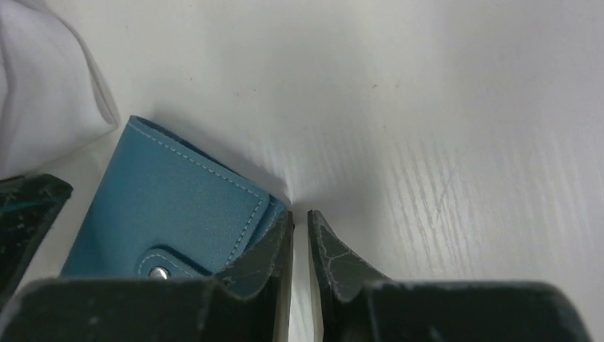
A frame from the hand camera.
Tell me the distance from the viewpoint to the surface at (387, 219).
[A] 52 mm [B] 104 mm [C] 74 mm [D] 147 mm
D
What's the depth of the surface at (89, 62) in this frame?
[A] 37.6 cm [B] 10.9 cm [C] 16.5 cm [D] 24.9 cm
C
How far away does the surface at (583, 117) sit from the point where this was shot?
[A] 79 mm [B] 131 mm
B
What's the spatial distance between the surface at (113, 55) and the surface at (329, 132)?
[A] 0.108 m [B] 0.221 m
A
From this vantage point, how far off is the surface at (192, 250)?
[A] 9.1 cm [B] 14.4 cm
B
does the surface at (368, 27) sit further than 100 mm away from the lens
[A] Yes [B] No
A
